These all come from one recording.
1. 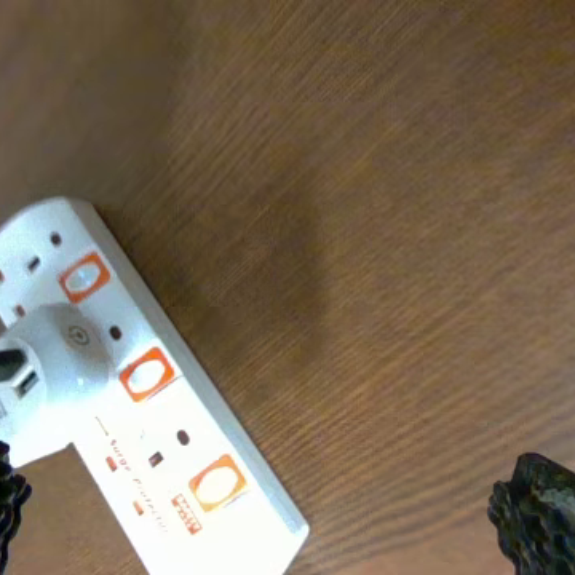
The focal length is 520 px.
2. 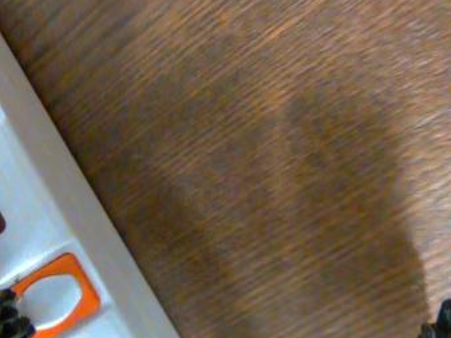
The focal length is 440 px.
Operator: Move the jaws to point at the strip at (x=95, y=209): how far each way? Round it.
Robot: left 4 centimetres, up 1 centimetre
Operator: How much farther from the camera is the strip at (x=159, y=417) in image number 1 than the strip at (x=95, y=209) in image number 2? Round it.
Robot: 10 centimetres
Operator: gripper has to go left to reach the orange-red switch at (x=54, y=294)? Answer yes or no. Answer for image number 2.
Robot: yes
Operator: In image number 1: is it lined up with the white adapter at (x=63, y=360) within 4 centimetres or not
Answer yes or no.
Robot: no
